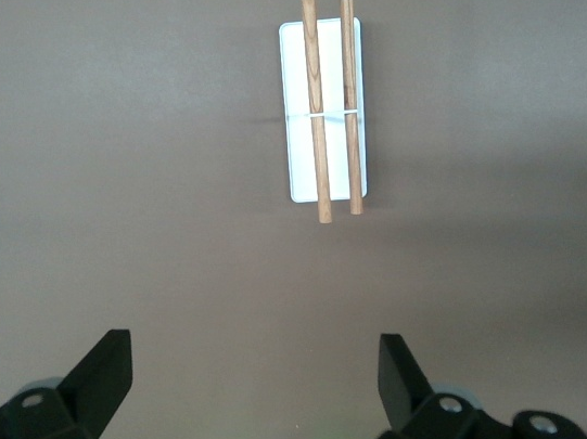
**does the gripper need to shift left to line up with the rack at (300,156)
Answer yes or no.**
no

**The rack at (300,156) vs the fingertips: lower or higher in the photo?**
higher

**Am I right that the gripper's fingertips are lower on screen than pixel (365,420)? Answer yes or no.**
no

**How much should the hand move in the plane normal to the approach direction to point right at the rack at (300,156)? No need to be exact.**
right by 3 cm, then up by 8 cm

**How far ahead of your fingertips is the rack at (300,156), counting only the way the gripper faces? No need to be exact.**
41 cm

